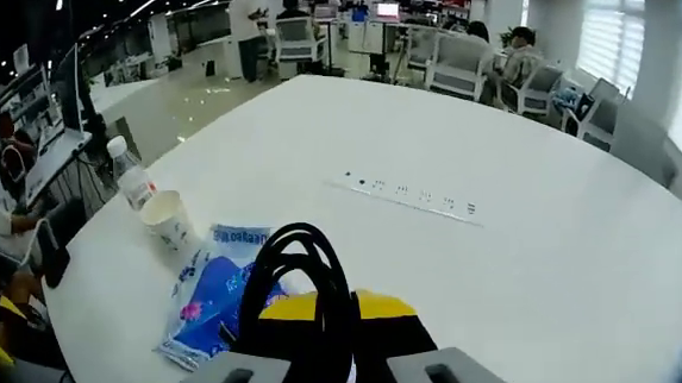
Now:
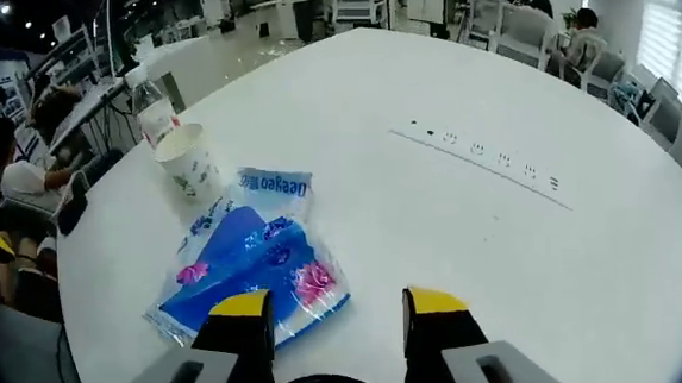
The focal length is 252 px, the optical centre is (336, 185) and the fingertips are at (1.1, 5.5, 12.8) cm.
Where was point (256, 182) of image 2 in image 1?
[226, 236]
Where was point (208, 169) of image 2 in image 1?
[187, 228]
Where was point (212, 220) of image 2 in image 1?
[195, 269]
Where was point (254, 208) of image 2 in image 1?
[228, 257]
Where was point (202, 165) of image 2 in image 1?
[183, 226]
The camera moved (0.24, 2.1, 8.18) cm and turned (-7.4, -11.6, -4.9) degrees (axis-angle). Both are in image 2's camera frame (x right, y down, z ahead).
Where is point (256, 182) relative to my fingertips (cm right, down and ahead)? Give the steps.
Same point in image 1: (226, 236)
Lens distortion: too large to triangulate
Depth: about 28.0 cm
Right of the camera: about -9.2 cm
Down from the camera: about -0.4 cm
Offset = (right, down, depth) - fingertips = (-9.2, -0.4, 28.0) - (1.1, 5.5, 12.8) = (-10.3, -5.9, 15.2) cm
Between the fingers? no
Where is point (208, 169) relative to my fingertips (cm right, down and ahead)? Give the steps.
Same point in image 1: (187, 228)
Lens distortion: too large to triangulate
Depth: about 26.4 cm
Right of the camera: about -14.7 cm
Down from the camera: about -1.9 cm
Offset = (right, down, depth) - fingertips = (-14.7, -1.9, 26.4) - (1.1, 5.5, 12.8) = (-15.8, -7.4, 13.6) cm
Between the fingers? no
